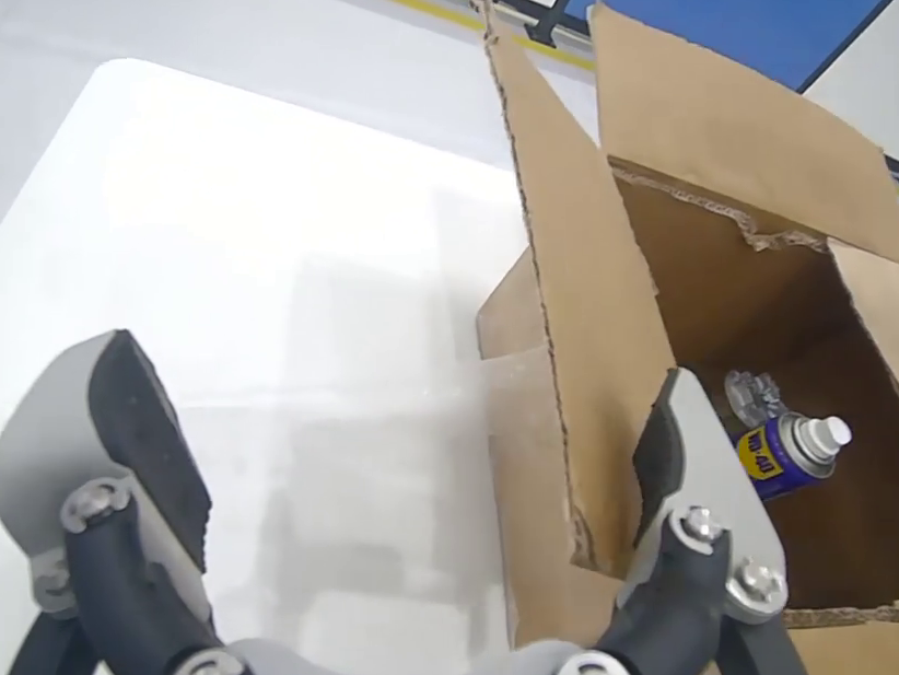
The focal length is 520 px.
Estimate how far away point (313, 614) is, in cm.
26.4
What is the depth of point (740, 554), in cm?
8.4
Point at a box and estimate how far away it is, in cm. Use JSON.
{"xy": [732, 229], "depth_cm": 32.6}
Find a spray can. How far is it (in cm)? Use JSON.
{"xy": [785, 453], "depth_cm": 30.4}
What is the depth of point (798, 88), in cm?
251.7
